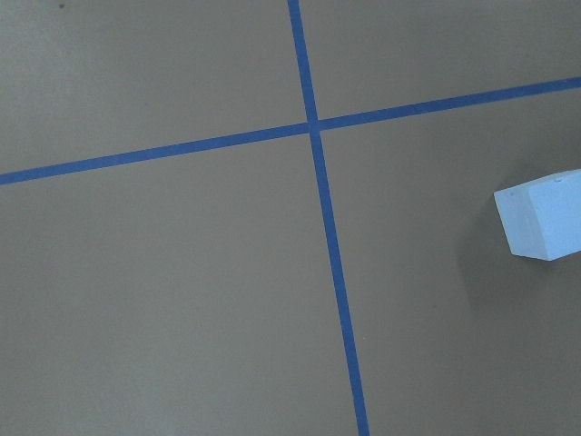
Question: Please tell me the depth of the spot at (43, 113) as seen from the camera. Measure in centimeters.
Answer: It's roughly 39.8 centimeters from the lens.

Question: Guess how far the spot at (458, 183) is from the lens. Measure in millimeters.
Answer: Looks like 392 millimeters.

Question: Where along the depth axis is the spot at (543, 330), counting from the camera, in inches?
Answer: I'd say 15.5 inches.

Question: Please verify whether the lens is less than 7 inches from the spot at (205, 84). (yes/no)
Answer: no

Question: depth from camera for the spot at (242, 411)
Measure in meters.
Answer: Around 0.399 meters.

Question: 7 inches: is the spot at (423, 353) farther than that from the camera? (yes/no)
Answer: yes

